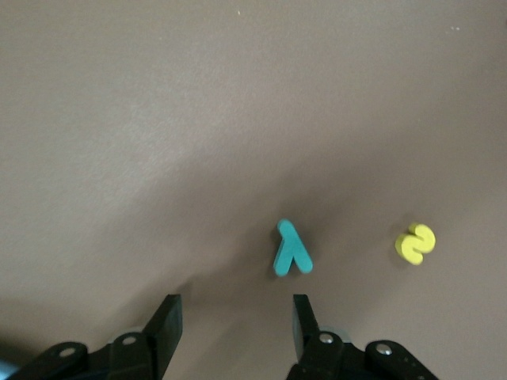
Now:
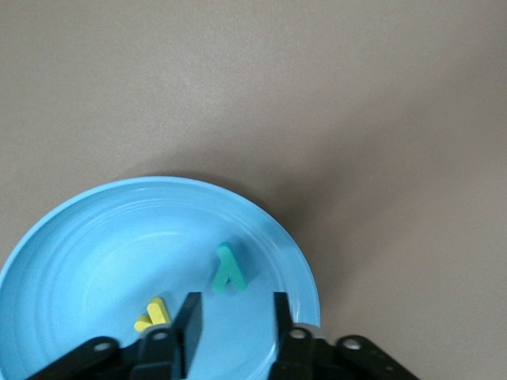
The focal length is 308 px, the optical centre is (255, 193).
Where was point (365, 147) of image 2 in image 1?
[181, 283]
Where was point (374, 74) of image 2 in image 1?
[185, 203]
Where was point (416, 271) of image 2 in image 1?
out of view
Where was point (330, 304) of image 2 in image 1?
out of view
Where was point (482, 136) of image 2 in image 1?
[321, 263]
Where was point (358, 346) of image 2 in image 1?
on the gripper
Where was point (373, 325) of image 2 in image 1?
out of view
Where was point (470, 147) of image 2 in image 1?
[309, 276]
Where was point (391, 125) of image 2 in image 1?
[211, 257]
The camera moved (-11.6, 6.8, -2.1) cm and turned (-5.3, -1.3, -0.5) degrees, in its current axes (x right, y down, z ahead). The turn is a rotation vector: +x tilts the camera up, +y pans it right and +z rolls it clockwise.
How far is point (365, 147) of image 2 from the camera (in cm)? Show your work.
Same point in image 1: (181, 283)
Lens distortion: small
Without the rotation = (181, 283) rotated by (5.3, 1.3, 0.5) degrees = (189, 252)
Disparity in x = 189 - 365 = -176 px
Pixels from centre = 189 - 255 = -66 px
Depth = (focal length × move right - pixels from centre × move ahead) / disparity = (308 × (-11.6) - (-66) × (-2.1)) / (-176) = (-3572.8 - 138.6) / (-176) = -3711.4 / (-176) = 21.1 cm
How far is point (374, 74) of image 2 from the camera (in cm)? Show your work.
Same point in image 1: (185, 203)
Lens distortion: small
Without the rotation = (185, 203) rotated by (5.3, 1.3, 0.5) degrees = (192, 174)
Disparity in x = 192 - 374 = -182 px
Pixels from centre = 192 - 255 = -63 px
Depth = (focal length × move right - pixels from centre × move ahead) / disparity = (308 × (-11.6) - (-63) × (-2.1)) / (-182) = (-3572.8 - 132.3) / (-182) = -3705.1 / (-182) = 20.4 cm
